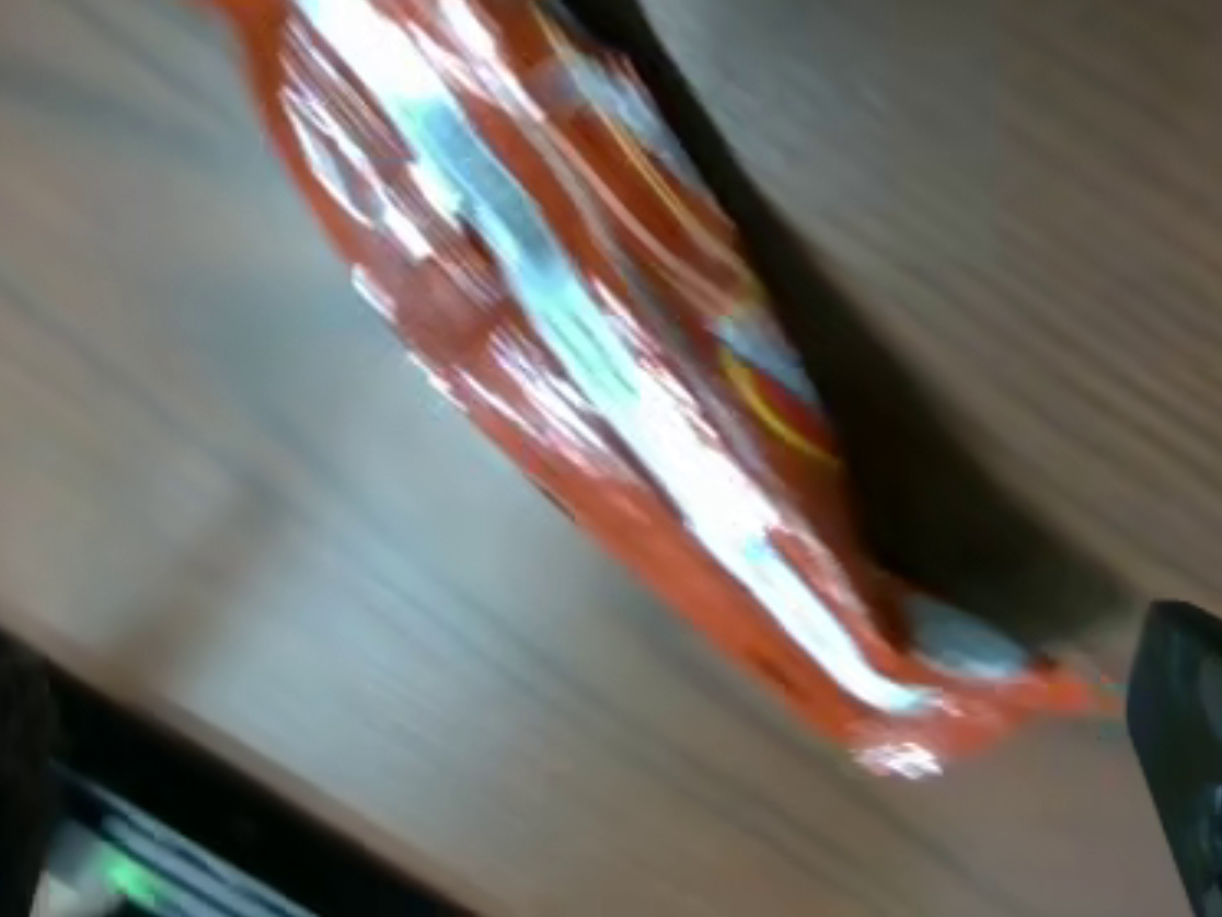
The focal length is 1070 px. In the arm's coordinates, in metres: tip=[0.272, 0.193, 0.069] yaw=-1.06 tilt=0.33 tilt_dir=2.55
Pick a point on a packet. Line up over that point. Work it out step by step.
Packet: pixel (576, 396)
Where the gripper would land: (697, 354)
Offset right in the image ≈ -0.015 m
Offset up in the image ≈ -0.009 m
Image right, in the arm's axes = (cos(yaw), sin(yaw)) = (cos(-1.06), sin(-1.06)) = (0.489, -0.872)
Image up, in the arm's axes = (-sin(yaw), cos(yaw)) = (0.872, 0.489)
Move = offset right * image right + offset up * image up = -0.015 * (0.489, -0.872) + (-0.009) * (0.872, 0.489) = (-0.015, 0.009) m
Target = tip + move = (0.272, 0.193) + (-0.015, 0.009) = (0.257, 0.202) m
Distance to move = sqrt((-0.015)^2 + 0.009^2) = 0.017 m
Already lined up (within 0.02 m)? 0.017 < 0.02, so yes
